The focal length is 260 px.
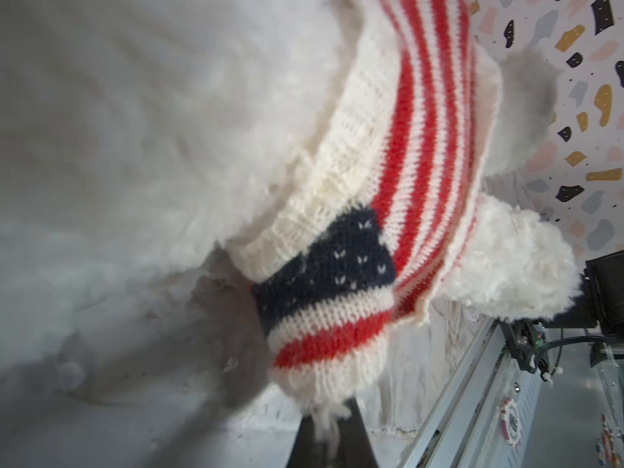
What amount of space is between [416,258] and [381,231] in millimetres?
24

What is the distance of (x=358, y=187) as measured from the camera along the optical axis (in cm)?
7.5

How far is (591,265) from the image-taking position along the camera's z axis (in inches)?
11.31

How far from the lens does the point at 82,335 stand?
0.093 metres

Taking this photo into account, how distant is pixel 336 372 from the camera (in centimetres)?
7.0

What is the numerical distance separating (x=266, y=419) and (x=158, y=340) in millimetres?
58

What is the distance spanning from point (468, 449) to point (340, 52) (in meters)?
0.277

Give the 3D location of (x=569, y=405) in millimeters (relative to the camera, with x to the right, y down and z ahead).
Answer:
(404, 250, 371)

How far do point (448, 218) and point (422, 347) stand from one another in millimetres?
138

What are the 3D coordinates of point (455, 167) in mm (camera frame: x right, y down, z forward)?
(54, -23, 95)

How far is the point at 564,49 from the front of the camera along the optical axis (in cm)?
48.5

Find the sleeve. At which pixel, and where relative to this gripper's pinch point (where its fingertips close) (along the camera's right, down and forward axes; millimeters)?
(325, 336), offset (-2, -28, -19)

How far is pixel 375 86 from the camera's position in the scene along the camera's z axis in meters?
0.072

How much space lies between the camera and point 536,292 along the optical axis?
15.3 cm

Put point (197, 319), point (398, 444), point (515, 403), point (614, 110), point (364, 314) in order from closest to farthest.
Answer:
point (364, 314) < point (197, 319) < point (398, 444) < point (515, 403) < point (614, 110)

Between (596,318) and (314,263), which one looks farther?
(596,318)

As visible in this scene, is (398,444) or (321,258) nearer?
(321,258)

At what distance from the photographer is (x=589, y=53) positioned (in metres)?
0.465
